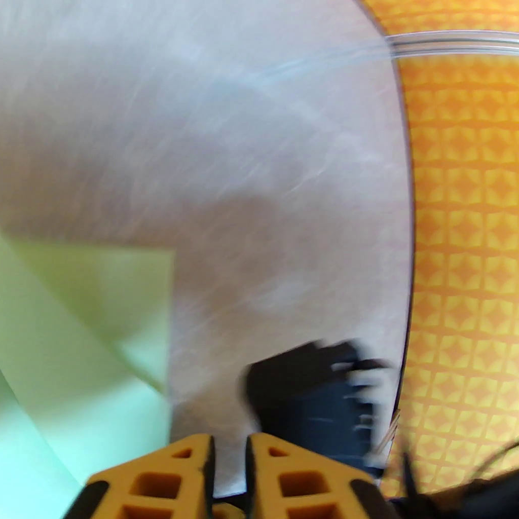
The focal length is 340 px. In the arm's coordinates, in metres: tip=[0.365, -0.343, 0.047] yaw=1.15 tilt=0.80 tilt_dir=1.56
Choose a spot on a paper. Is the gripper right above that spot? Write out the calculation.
Paper: at (72, 323)
Spot straight below the gripper: (115, 372)
Error right in the image ≈ -0.016 m
Error up in the image ≈ 0.023 m
Image right, in the arm's axes = (cos(yaw), sin(yaw)) = (cos(1.15), sin(1.15)) = (0.408, 0.913)
Image up, in the arm's axes = (-sin(yaw), cos(yaw)) = (-0.913, 0.408)
Move = error right × image right + error up × image up = -0.016 × (0.408, 0.913) + 0.023 × (-0.913, 0.408) = (-0.028, -0.005) m
Target = tip + move = (0.365, -0.343) + (-0.028, -0.005) = (0.337, -0.348) m
Length of the move = √((-0.028)² + (-0.005)²) = 0.028 m
Lined up (within 0.02 m)? 0.028 ≥ 0.02, so no
